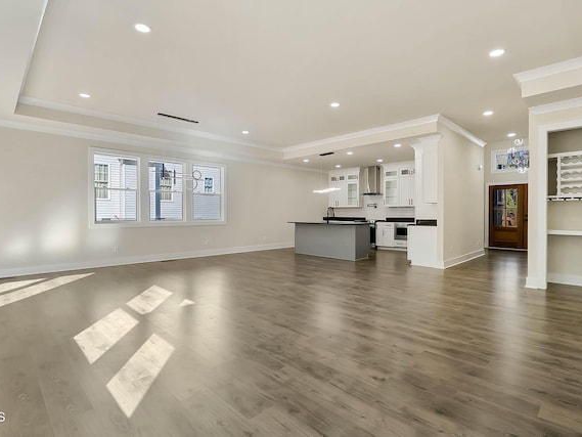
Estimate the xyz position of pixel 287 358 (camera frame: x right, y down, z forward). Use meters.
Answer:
(-0.02, 1.10, 2.43)

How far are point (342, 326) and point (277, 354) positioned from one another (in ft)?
2.79

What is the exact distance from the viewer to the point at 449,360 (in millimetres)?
2344

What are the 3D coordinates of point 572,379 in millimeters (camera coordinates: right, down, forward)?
(1924, 1098, 2072)

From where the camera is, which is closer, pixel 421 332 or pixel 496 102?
pixel 421 332

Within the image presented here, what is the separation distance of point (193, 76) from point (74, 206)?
402 cm

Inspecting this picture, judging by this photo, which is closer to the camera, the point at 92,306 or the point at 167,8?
the point at 167,8

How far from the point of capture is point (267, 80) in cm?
449

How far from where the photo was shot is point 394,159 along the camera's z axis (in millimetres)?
9282

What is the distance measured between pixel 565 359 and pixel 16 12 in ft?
17.3

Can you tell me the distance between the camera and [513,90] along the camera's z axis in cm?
468

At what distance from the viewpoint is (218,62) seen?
398 centimetres

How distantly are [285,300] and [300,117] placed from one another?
149 inches

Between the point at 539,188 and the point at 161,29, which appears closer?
the point at 161,29

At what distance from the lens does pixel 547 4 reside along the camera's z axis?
2.79 meters

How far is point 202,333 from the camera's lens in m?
2.97

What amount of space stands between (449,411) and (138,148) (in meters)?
7.59

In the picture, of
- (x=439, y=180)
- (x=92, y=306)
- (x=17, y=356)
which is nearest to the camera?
(x=17, y=356)

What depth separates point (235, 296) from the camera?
4.28 m

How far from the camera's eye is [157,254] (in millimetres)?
7566

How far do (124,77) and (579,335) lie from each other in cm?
612

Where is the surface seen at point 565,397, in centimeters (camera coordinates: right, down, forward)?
(169, 110, 187)

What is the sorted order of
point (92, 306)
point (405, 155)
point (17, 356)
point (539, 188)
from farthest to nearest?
point (405, 155) → point (539, 188) → point (92, 306) → point (17, 356)
